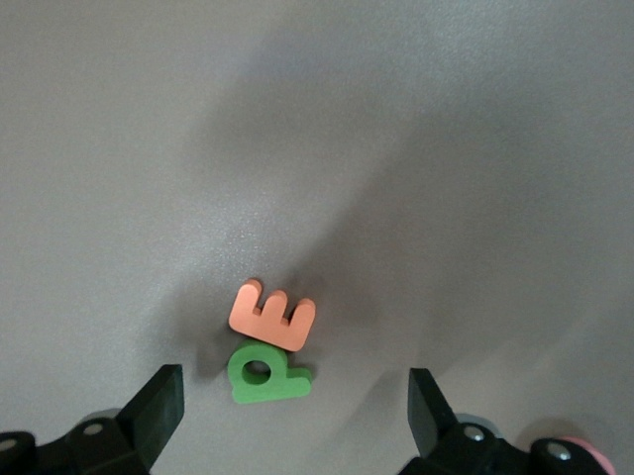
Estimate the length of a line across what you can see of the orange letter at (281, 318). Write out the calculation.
Real span ≈ 3.2 cm
Opposite edges: (234, 301), (310, 329)
Apparent span = √((310 - 234)² + (329 - 301)²) = 81 px
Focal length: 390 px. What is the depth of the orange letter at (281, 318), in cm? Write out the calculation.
Distance from the camera = focal length × real span / apparent span = 390 × 3.2 / 81 = 15.4 cm
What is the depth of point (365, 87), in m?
0.148
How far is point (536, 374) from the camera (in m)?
0.161
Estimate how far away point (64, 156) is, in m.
0.153
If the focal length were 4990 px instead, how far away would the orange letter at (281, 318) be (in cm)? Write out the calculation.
Distance from the camera = focal length × real span / apparent span = 4990 × 3.2 / 81 = 197.1 cm
